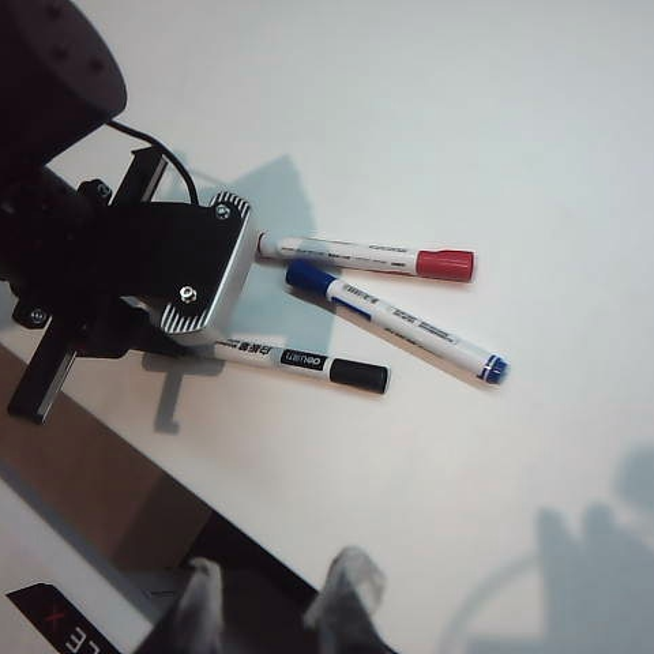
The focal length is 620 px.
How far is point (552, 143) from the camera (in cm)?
36.6
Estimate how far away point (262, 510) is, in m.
0.365
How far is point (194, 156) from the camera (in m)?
0.448
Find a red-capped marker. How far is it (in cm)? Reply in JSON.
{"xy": [439, 265], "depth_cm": 35.4}
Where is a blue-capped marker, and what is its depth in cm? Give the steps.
Position in the image: (303, 275)
Endpoints: (288, 268), (504, 375)
Size in the image = sqrt((504 - 288)^2 + (375 - 268)^2) = 241 px
Real size ≈ 14.4 cm
Depth = focal length * real size / size in the image = 620 * 14.4 / 241 = 37.0 cm
